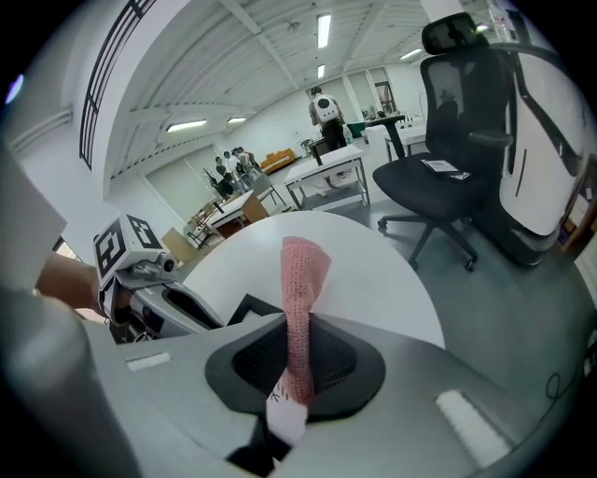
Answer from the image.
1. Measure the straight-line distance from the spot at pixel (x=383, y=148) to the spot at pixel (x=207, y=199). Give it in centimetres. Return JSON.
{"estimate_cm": 541.9}
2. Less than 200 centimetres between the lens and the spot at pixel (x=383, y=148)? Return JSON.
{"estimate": false}
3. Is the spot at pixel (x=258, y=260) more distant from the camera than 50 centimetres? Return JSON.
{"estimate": false}
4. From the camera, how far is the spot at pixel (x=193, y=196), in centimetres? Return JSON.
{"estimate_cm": 377.2}
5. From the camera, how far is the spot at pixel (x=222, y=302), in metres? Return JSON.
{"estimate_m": 0.195}
